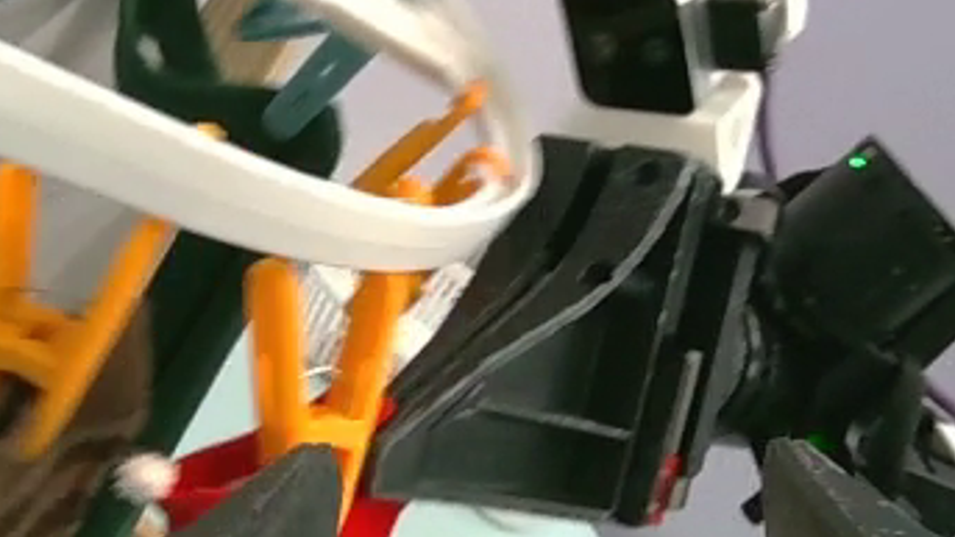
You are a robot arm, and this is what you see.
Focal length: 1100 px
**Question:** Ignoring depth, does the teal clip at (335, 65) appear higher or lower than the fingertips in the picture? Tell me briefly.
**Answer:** The teal clip at (335, 65) is higher in the picture.

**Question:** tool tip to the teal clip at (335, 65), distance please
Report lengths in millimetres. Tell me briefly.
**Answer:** The gap between the jaw tips and the teal clip at (335, 65) is about 238 millimeters.

